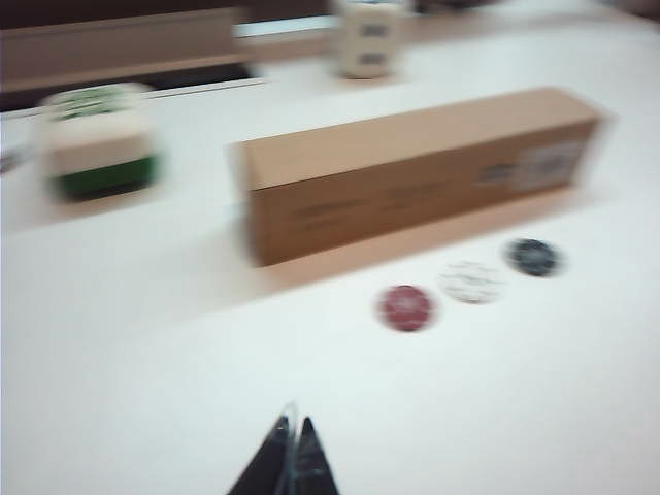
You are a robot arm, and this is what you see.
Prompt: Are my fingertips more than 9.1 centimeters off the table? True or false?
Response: True

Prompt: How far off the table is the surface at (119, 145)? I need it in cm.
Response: Approx. 4.7 centimeters

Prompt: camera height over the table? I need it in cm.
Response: Approx. 24.8 centimeters

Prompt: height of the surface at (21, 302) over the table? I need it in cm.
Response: Approx. 0.0 centimeters

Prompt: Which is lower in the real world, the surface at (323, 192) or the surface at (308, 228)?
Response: The surface at (308, 228)

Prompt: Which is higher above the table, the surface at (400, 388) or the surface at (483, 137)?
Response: The surface at (483, 137)

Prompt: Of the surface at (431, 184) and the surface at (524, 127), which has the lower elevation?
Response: The surface at (431, 184)

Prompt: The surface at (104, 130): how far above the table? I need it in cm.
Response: Approx. 5.8 centimeters

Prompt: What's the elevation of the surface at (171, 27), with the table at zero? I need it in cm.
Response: Approx. 4.0 centimeters

